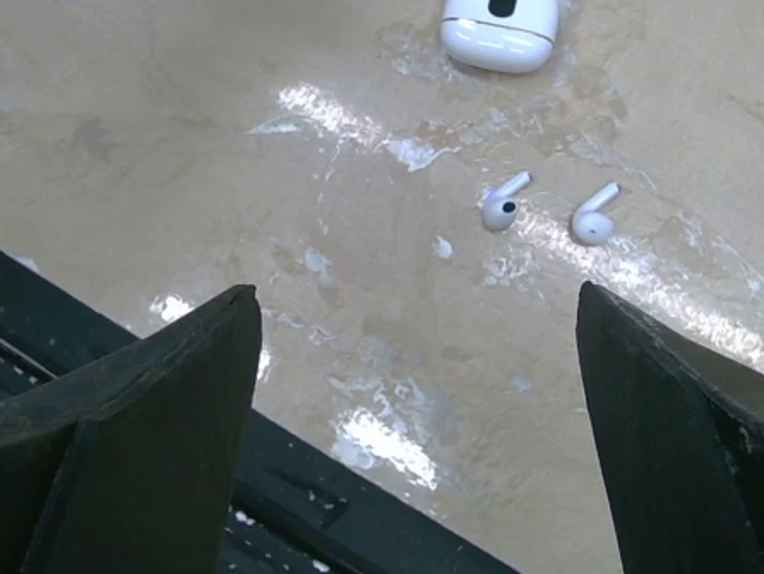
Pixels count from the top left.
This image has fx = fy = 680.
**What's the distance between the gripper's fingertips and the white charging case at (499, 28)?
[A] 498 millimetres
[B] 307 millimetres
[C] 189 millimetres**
[C]

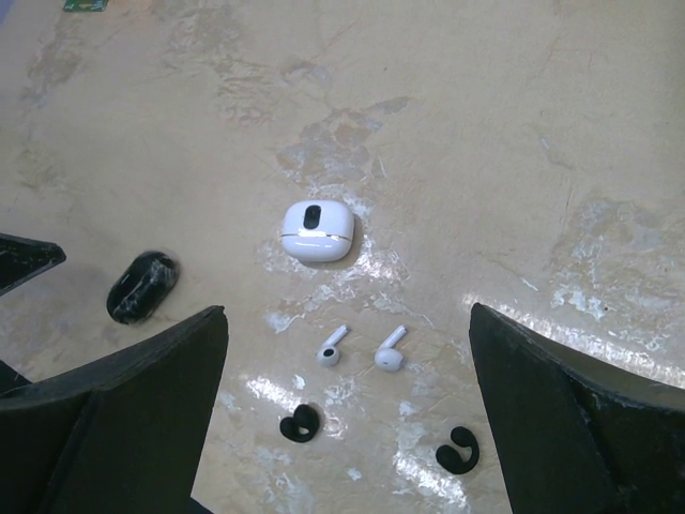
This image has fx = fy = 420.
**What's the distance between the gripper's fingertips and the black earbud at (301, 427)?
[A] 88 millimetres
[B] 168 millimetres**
[B]

